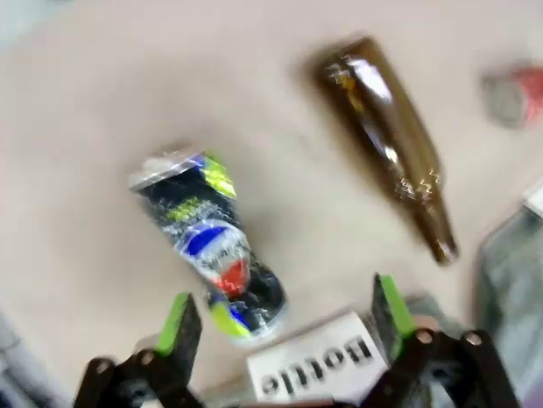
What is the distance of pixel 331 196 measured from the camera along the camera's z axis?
0.247m

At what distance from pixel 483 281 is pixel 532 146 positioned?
0.176 meters

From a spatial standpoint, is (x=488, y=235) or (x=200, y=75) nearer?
(x=200, y=75)

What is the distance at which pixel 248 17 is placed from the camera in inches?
7.90

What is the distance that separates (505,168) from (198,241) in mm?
324

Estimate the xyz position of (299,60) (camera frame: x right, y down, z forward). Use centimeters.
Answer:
(2.0, -10.4, 21.6)

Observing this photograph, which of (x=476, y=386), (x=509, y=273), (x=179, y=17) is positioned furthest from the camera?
(x=509, y=273)

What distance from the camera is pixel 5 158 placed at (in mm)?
187

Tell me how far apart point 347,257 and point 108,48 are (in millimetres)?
251

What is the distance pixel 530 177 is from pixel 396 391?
0.373 metres

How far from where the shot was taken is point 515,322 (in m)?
0.242

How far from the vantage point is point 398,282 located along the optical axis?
11.18 inches

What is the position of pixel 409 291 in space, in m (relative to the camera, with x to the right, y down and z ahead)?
(0.138, 0.087, 0.290)

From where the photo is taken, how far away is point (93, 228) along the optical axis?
0.710ft

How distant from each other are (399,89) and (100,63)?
207 millimetres

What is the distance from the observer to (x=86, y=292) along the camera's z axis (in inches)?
8.94

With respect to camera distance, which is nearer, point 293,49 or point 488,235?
point 293,49

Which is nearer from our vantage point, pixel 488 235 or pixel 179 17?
pixel 179 17

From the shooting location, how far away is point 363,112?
0.191 metres

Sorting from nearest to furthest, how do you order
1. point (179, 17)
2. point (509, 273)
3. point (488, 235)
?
1. point (179, 17)
2. point (509, 273)
3. point (488, 235)

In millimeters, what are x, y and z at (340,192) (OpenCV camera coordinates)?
(55, -9, 248)

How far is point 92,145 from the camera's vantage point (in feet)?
0.662

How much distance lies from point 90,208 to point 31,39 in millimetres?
144
